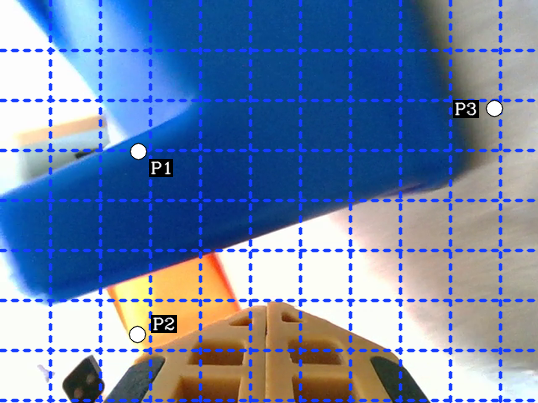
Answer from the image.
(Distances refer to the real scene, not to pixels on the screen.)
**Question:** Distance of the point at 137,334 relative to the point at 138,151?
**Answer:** 0.203 m

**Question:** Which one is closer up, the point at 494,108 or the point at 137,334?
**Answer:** The point at 494,108

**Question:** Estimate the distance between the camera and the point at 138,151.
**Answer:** 0.039 m

